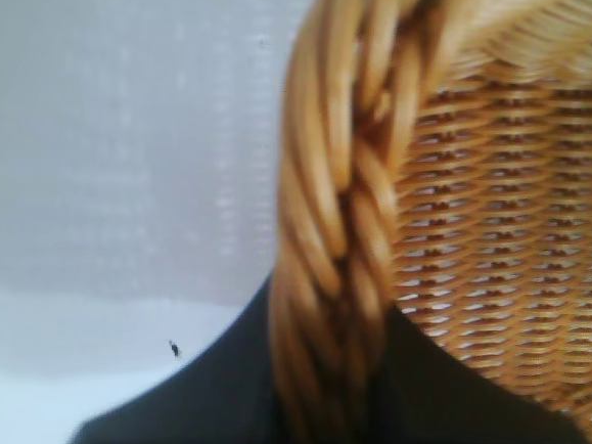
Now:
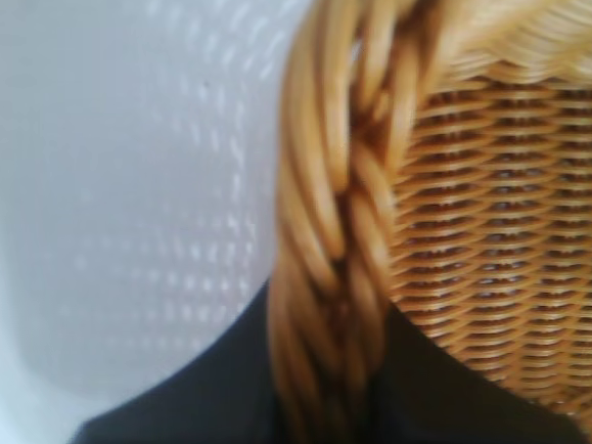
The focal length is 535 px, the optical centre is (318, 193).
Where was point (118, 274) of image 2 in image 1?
[59, 279]
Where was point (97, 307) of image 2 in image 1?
[47, 306]
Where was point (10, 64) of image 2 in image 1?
out of view
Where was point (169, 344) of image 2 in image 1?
[110, 330]
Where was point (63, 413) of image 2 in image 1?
[34, 389]
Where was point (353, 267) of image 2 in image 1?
moved
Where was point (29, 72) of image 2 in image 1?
out of view
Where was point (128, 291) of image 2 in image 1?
[69, 291]
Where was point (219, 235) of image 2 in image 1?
[136, 242]
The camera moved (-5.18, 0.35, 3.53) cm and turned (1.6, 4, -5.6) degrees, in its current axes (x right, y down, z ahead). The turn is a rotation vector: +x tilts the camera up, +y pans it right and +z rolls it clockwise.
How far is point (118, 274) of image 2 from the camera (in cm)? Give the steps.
Match in image 1: (59, 279)
Lens distortion: small
With the camera's turn undone = (59, 279) rotated by (-1.6, -4, 5.6) degrees = (2, 269)
Shift in x = 2 − 118 = -116 px
Pixels from centre = 2 − 318 = -316 px
Depth = (focal length × move right − pixels from centre × move ahead) ÷ shift = (535 × (-5.18) − (-316) × 3.53) ÷ (-116) = (-2771.3 − (-1115.48)) ÷ (-116) = -1655.82 ÷ (-116) = 14.3 cm
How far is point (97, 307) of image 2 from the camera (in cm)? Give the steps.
Match in image 1: (47, 306)
Lens distortion: small
With the camera's turn undone = (47, 306) rotated by (-1.6, -4, 5.6) degrees = (-15, 296)
Shift in x = -15 − 97 = -112 px
Pixels from centre = -15 − 318 = -333 px
Depth = (focal length × move right − pixels from centre × move ahead) ÷ shift = (535 × (-5.18) − (-333) × 3.53) ÷ (-112) = (-2771.3 − (-1175.49)) ÷ (-112) = -1595.81 ÷ (-112) = 14.2 cm
